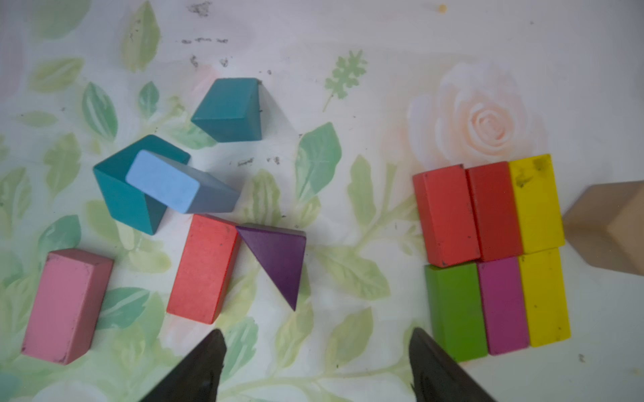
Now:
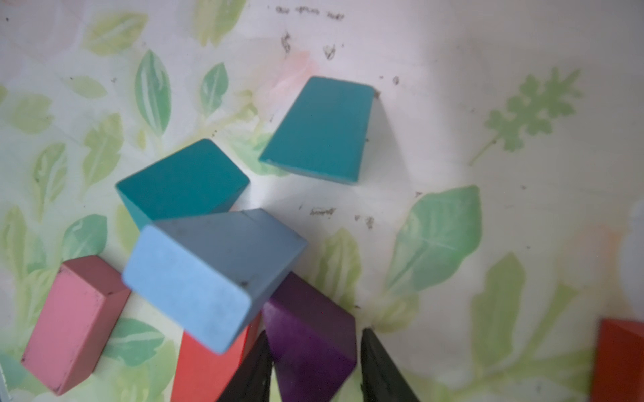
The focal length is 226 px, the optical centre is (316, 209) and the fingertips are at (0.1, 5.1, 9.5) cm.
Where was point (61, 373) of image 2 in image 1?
[65, 343]
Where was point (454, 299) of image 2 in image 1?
[337, 191]
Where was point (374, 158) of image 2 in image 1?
[268, 121]
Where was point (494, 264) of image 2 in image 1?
[352, 164]
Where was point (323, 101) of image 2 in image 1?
[226, 90]
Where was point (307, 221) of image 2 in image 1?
[237, 170]
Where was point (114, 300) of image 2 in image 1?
[100, 271]
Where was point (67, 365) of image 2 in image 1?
[70, 333]
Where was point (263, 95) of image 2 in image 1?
[186, 97]
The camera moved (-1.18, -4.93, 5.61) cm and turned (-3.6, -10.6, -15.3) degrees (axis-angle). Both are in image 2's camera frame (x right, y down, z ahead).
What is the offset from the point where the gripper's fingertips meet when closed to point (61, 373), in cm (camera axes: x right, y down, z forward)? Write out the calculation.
Same point in image 1: (65, 343)
Lens distortion: small
Without the rotation = (65, 343) rotated by (3.6, 10.6, 15.3) degrees = (129, 253)
Disparity in y = 253 − 373 = -120 px
Pixels from centre = 253 − 209 = 44 px
Depth = (focal length × move down − pixels from centre × move ahead) ÷ disparity = (226 × (-4.93) − 44 × 5.61) ÷ (-120) = (-1114.18 − 246.84) ÷ (-120) = -1361.02 ÷ (-120) = 11.3 cm
Right of the camera ≈ -12.8 cm
Down from the camera ≈ 7.7 cm
From the fingertips = (right, down, depth) − fingertips = (-12.8, 7.7, 11.3) − (0.1, 5.1, 9.5) = (-12.9, 2.6, 1.8) cm
Is that point where the fingertips would close? no
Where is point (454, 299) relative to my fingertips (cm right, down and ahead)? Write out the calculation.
Same point in image 1: (337, 191)
Lens distortion: small, but non-square pixels can throw off triangulation
Depth by eye ≈ 9.7 cm
Right of the camera ≈ 6.0 cm
Down from the camera ≈ 3.6 cm
From the fingertips = (right, down, depth) − fingertips = (6.0, 3.6, 9.7) − (0.1, 5.1, 9.5) = (5.9, -1.5, 0.2) cm
Is that point where the fingertips would close? no
